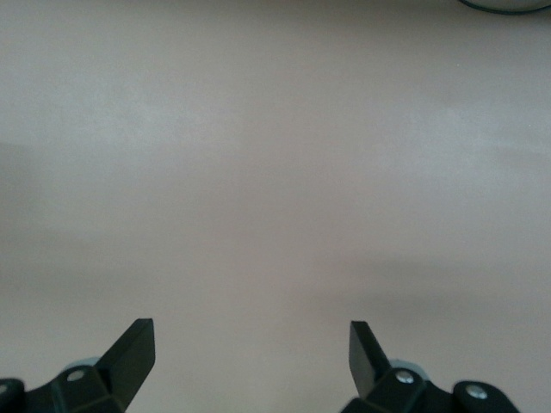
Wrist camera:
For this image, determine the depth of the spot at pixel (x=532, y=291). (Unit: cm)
Seen from the camera, the spot at pixel (x=532, y=291) lies at a depth of 62.4 cm.

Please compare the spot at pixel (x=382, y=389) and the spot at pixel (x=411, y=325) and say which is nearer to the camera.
Of the spot at pixel (x=411, y=325) and the spot at pixel (x=382, y=389), the one nearer the lens is the spot at pixel (x=382, y=389).

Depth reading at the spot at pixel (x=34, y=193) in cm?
The distance between the lens and the spot at pixel (x=34, y=193) is 58.8 cm.

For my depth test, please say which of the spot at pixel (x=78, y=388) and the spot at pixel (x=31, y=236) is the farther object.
Of the spot at pixel (x=78, y=388) and the spot at pixel (x=31, y=236), the camera is farther from the spot at pixel (x=31, y=236).

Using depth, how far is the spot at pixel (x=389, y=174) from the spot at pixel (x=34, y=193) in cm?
distance from the spot at pixel (x=389, y=174) to the spot at pixel (x=34, y=193) is roughly 63.6 cm

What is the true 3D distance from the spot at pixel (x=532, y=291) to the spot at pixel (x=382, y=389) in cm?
The segment joining the spot at pixel (x=532, y=291) and the spot at pixel (x=382, y=389) has a length of 69.9 cm.

